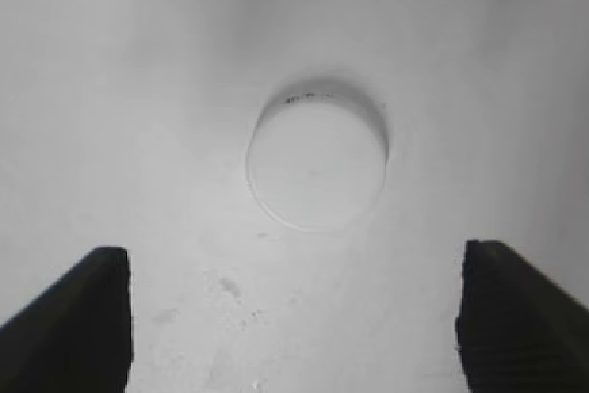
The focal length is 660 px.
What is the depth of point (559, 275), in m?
0.20
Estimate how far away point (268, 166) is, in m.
0.20
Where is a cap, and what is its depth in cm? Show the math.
Location: (317, 160)
Edges: (318, 79), (318, 231)
Size in pixels = 231 - 79 = 152 px
Real size: about 4.7 cm
Depth = focal length * real size / size in pixels = 660 * 4.7 / 152 = 20.4 cm
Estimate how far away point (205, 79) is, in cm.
19.2
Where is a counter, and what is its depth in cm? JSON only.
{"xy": [31, 18], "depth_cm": 19.0}
